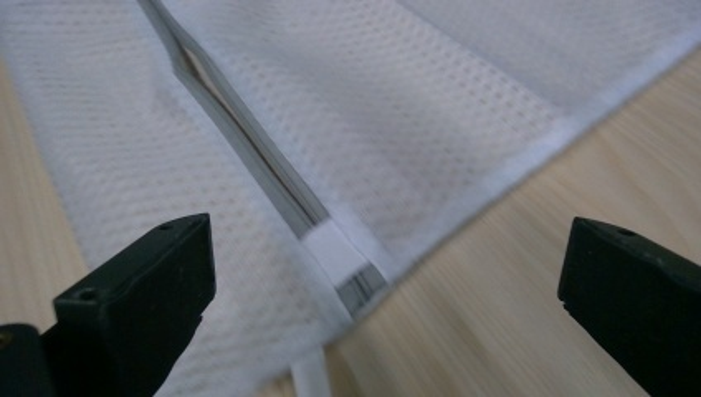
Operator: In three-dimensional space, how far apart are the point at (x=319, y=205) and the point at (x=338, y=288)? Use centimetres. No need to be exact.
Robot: about 4 cm
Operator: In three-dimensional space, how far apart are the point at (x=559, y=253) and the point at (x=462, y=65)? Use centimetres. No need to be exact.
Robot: about 10 cm
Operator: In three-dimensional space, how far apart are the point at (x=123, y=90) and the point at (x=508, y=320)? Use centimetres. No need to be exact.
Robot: about 21 cm
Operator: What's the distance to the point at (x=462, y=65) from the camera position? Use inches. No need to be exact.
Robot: about 7 in
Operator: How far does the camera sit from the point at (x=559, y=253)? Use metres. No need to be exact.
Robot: about 0.14 m
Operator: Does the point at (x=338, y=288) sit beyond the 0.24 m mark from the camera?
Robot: no
